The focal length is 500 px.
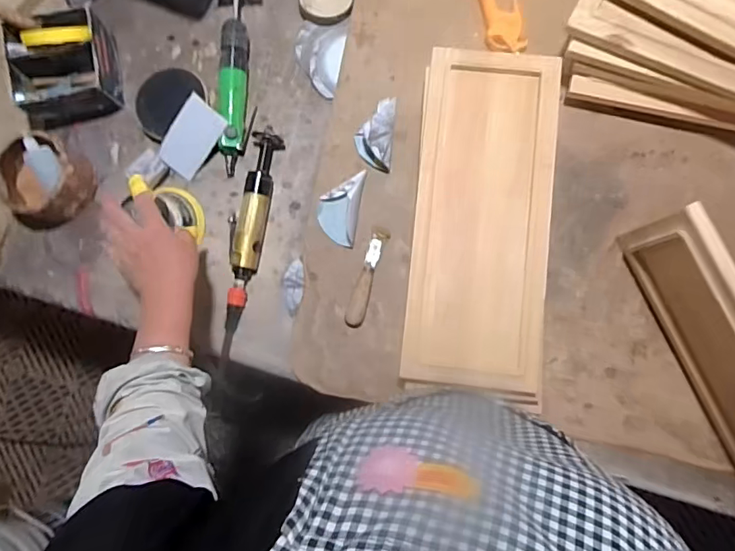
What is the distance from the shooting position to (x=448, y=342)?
2.161 ft

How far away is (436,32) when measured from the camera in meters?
0.770

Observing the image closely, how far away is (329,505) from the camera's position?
293 mm

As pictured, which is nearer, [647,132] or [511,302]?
[511,302]

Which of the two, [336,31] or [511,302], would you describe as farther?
[336,31]

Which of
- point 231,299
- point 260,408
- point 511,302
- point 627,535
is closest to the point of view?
point 627,535

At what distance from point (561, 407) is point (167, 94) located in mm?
738

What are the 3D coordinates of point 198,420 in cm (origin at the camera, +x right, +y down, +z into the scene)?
(-17.9, 15.3, 52.5)

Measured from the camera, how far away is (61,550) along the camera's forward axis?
1.205ft

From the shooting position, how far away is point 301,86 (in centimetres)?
78.8

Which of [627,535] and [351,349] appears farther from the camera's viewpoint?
[351,349]

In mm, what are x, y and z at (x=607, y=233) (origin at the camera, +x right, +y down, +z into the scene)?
(346, -60, 717)

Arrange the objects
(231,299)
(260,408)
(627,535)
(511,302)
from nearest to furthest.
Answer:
1. (627,535)
2. (511,302)
3. (231,299)
4. (260,408)

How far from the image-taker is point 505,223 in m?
0.668

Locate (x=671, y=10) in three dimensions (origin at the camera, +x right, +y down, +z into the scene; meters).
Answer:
(0.378, -0.329, 0.618)

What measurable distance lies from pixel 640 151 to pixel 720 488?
0.475 m

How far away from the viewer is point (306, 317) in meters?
0.734

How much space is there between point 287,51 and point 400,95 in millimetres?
196

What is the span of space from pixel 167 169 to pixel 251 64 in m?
0.215

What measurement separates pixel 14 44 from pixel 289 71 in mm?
402

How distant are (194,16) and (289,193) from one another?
337 mm

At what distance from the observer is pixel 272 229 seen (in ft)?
2.523

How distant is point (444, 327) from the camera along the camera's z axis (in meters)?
0.662
